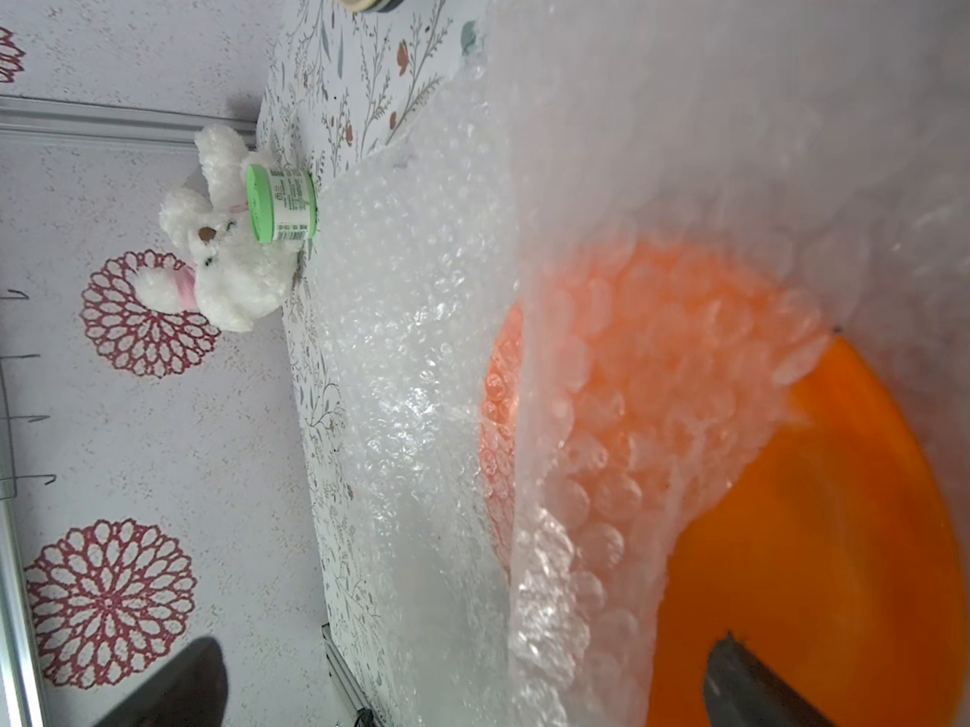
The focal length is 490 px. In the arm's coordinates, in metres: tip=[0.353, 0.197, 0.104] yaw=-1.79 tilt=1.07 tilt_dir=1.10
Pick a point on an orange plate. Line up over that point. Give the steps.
Orange plate: at (816, 566)
Going straight down, the gripper lands at: (751, 546)
Error right in the picture ≈ 0.022 m
Error up in the picture ≈ 0.011 m, after correcting for the viewing angle (in raw pixels, the point is below the landing spot)
Picture right, in the arm's axes = (cos(yaw), sin(yaw)) = (cos(-1.79), sin(-1.79)) = (-0.217, -0.976)
Picture up, in the arm's axes = (-sin(yaw), cos(yaw)) = (0.976, -0.217)
Move = error right · picture right + error up · picture up = 0.022 · (-0.217, -0.976) + 0.011 · (0.976, -0.217) = (0.006, -0.024) m
Goal = tip + move = (0.353, 0.197) + (0.006, -0.024) = (0.359, 0.173) m
Distance to move = √(0.006² + (-0.024)²) = 0.025 m
Lined up before the move (within 0.02 m)? 0.025 ≥ 0.02, so no
